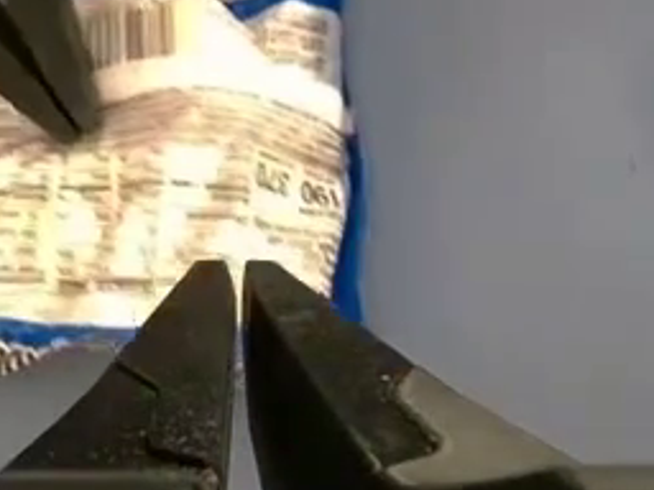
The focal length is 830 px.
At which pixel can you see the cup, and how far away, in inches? Not visible.
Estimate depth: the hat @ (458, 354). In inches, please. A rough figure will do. Not in this picture.
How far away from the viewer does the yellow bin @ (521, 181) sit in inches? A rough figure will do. Yellow bin not visible.
